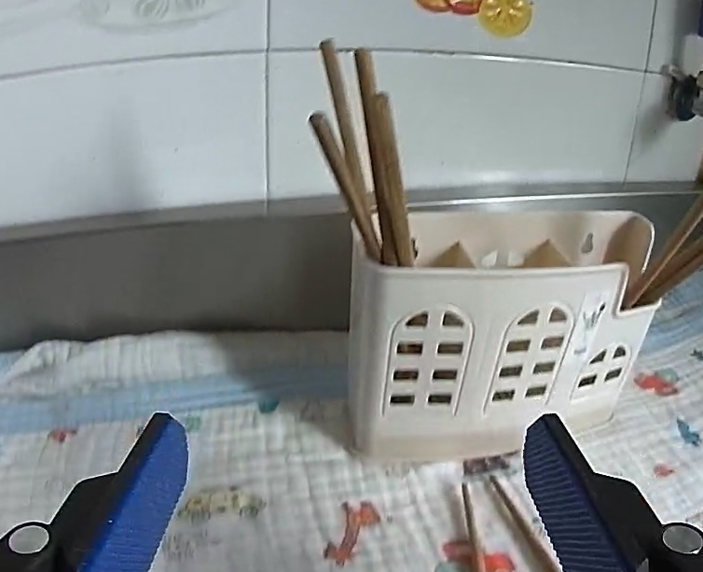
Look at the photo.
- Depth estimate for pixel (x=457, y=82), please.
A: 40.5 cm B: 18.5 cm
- A
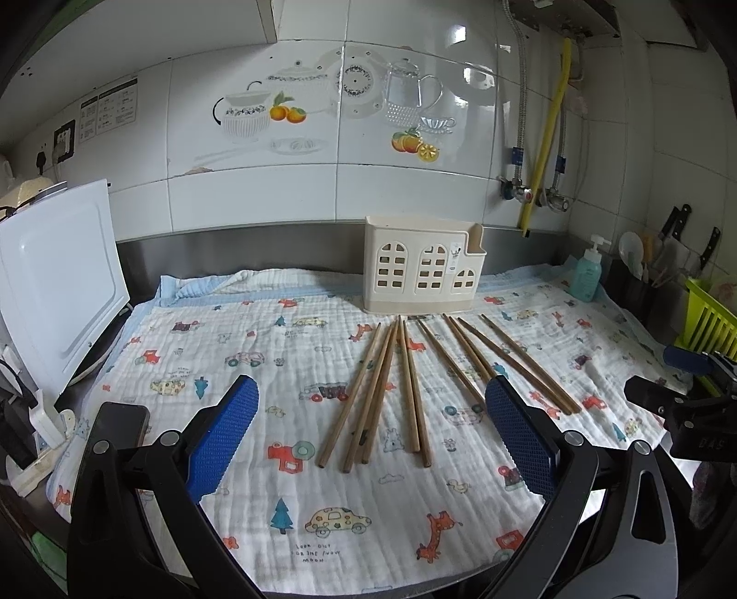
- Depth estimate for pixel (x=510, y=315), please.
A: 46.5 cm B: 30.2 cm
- A
